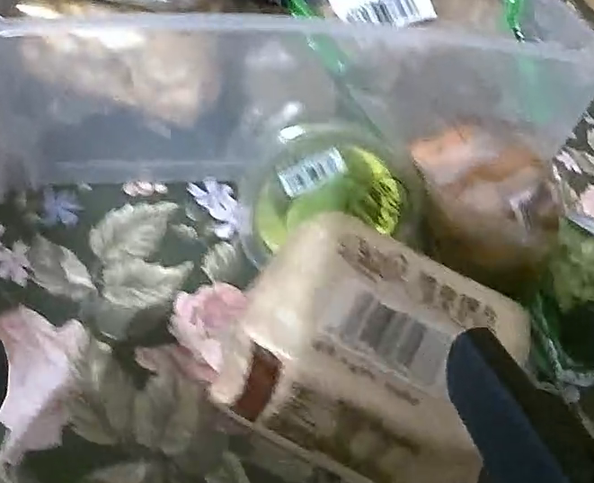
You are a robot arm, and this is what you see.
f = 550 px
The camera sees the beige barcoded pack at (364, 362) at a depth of 12 cm.
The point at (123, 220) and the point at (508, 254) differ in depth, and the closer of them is the point at (508, 254).
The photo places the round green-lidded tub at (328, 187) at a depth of 16 cm.
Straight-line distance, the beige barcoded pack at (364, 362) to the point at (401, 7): 13 cm.
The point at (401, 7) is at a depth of 19 cm.
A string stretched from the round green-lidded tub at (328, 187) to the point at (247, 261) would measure 4 cm.
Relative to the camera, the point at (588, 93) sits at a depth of 21 cm.
